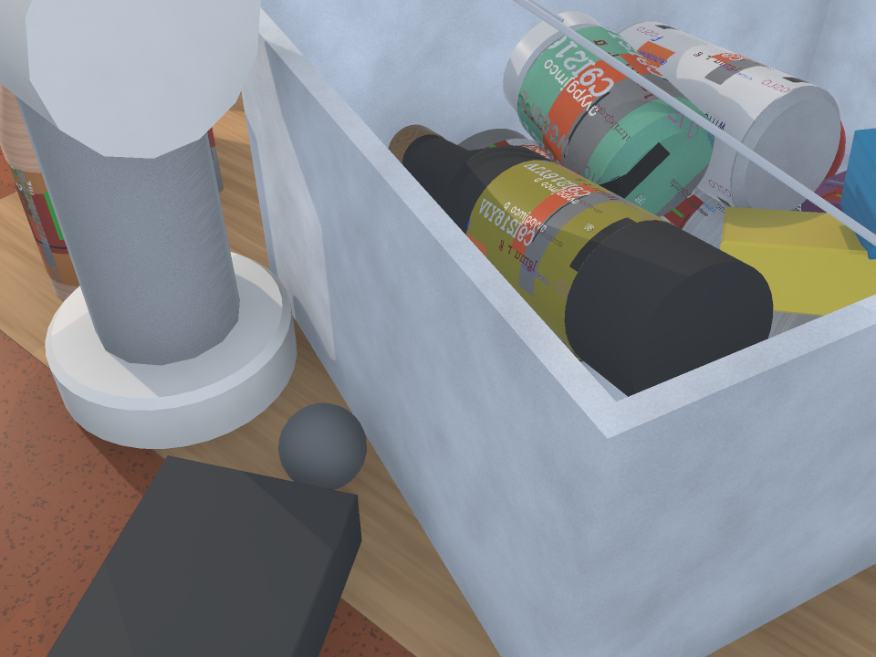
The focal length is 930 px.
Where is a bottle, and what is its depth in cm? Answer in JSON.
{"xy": [594, 261], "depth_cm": 32.6}
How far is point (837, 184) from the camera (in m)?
0.522
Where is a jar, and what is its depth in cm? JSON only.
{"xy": [606, 115], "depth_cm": 39.4}
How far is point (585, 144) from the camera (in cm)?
40.0
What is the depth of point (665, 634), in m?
0.334
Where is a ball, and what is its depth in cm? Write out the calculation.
Pixel: (322, 446)
Edges: (280, 436), (365, 453)
Size in pixels = sqrt((365 - 280)^2 + (453 - 436)^2) = 87 px
Real size ≈ 3.8 cm
Depth = focal length * real size / size in pixels = 930 * 3.8 / 87 = 40.6 cm
